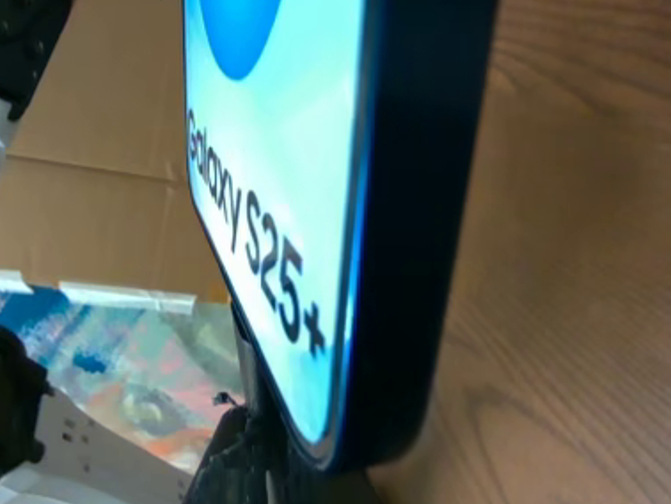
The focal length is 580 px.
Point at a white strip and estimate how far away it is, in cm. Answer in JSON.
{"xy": [86, 293], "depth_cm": 99.1}
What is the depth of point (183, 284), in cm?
101.8
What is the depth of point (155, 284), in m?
1.01
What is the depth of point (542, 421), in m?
0.35
